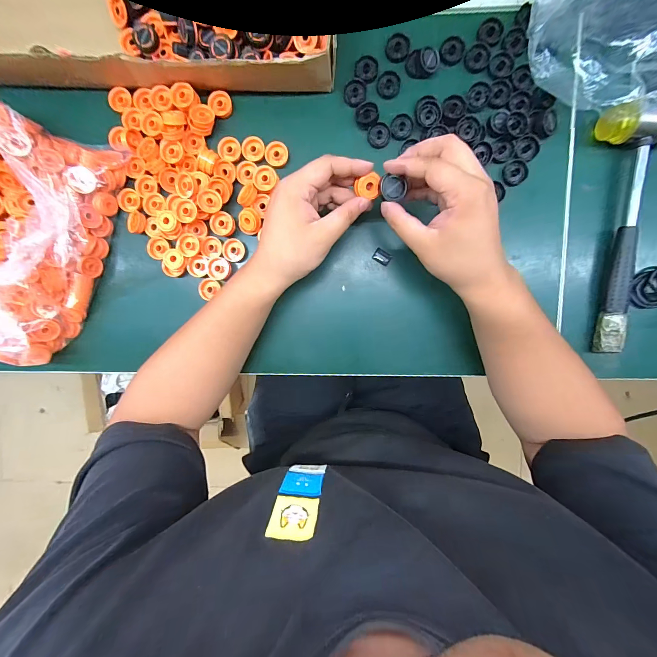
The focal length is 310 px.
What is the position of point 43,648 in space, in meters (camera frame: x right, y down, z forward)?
(-0.138, 0.155, 0.150)

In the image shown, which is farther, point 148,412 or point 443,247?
point 148,412

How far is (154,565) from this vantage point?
0.190m

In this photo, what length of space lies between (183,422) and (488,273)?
13.15 inches

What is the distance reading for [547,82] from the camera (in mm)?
325

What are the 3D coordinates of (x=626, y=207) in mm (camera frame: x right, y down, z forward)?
(319, -129, 333)

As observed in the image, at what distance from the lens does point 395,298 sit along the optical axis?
1.214ft

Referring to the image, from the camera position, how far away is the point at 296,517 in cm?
24.2

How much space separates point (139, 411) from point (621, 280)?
0.528 meters

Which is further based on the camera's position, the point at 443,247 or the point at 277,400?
the point at 277,400

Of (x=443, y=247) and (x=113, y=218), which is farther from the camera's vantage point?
(x=113, y=218)

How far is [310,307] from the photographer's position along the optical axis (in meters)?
0.370

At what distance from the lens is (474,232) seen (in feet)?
0.807

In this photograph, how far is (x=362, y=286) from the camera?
369mm

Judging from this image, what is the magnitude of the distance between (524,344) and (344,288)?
0.629ft

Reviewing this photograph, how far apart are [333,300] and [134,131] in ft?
0.952

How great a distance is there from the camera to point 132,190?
1.177 ft

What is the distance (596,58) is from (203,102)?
0.385m

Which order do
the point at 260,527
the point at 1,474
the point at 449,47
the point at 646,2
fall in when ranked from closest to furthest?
the point at 260,527 < the point at 646,2 < the point at 449,47 < the point at 1,474

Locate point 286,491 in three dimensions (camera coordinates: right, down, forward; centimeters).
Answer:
(-3.6, 14.0, 26.7)

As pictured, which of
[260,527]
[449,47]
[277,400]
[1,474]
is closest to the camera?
[260,527]

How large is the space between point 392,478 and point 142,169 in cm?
43.7

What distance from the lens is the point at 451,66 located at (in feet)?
1.097
